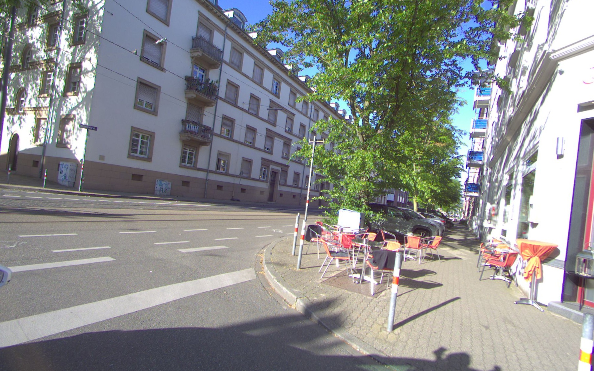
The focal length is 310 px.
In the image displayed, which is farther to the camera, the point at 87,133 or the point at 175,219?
the point at 87,133

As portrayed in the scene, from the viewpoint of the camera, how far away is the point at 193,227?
10324 millimetres

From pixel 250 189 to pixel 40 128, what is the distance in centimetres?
1753

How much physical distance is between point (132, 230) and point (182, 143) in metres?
17.1

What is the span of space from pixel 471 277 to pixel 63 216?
11.2 meters

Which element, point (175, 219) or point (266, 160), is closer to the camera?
point (175, 219)

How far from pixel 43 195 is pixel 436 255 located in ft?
55.6

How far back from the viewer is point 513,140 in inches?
432

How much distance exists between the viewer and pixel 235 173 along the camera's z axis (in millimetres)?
29906

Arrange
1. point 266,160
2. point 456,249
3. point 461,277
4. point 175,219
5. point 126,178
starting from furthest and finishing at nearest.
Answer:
point 266,160, point 126,178, point 456,249, point 175,219, point 461,277

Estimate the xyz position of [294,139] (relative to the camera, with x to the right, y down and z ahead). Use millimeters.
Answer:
(-558, -6762, 39266)

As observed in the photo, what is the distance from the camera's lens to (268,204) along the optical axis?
3356 cm

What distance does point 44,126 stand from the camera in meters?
21.0

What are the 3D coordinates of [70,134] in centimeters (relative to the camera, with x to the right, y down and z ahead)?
(-1437, -360, 1927)

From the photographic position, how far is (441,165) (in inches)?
1501

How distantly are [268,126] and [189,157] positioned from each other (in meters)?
11.1

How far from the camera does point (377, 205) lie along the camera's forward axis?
1319 cm

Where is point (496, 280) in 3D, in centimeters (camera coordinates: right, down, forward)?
(469, 198, 722)

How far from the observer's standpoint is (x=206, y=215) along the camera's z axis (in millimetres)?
14308

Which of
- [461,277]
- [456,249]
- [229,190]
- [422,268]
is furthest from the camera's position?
[229,190]

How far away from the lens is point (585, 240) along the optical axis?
17.4 feet

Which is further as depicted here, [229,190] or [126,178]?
[229,190]

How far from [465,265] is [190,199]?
20052 millimetres
